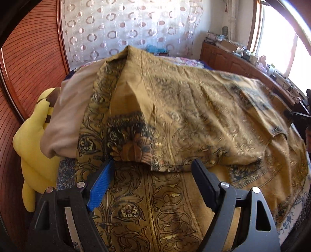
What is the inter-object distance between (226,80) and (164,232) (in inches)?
13.27

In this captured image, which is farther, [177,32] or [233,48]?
[177,32]

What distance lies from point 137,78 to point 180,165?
12.7cm

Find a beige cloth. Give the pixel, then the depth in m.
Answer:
[68, 116], 0.131 m

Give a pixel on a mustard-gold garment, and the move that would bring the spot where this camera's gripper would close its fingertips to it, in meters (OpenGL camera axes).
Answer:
[175,108], offset (0.031, 0.064, -0.029)

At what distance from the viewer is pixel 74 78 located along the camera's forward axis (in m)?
0.172

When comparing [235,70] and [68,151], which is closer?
[68,151]

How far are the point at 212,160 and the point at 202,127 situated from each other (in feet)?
0.150

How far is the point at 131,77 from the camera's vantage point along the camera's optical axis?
0.153 m

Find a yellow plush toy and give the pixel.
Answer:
(33, 147)

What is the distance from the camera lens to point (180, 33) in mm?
1409

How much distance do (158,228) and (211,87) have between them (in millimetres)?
250

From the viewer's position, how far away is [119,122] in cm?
11.5

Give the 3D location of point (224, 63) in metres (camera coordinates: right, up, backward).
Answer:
(1.062, 0.978, -1.328)

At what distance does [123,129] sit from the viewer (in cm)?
11.1

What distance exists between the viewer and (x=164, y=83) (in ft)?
0.597

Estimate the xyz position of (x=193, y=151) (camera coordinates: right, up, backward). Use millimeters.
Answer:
(45, -23, -126)

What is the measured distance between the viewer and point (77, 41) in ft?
3.732

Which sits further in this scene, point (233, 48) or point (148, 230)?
point (233, 48)

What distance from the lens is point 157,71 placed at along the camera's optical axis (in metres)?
0.198

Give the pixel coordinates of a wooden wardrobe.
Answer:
(29,68)
